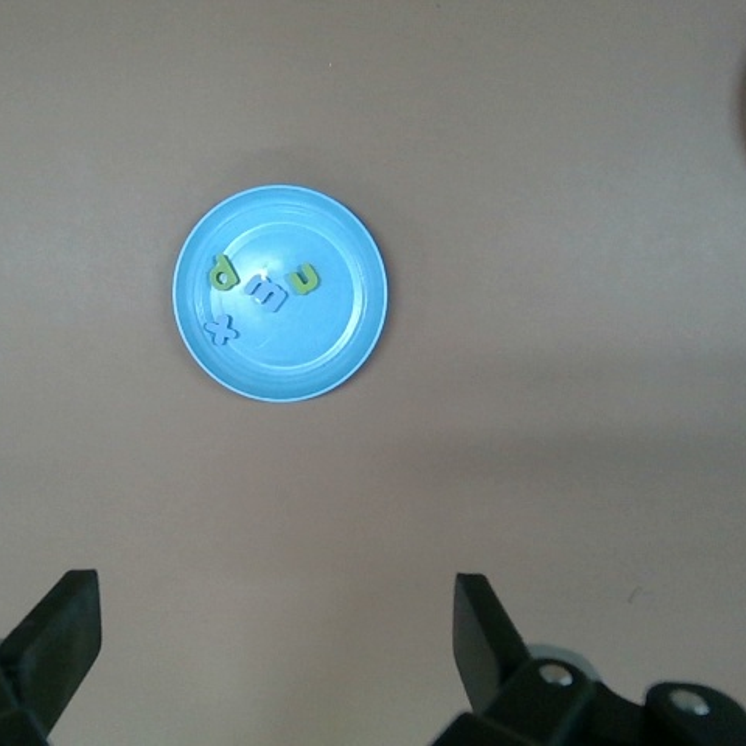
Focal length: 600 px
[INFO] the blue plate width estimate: 200 mm
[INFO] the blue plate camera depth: 576 mm
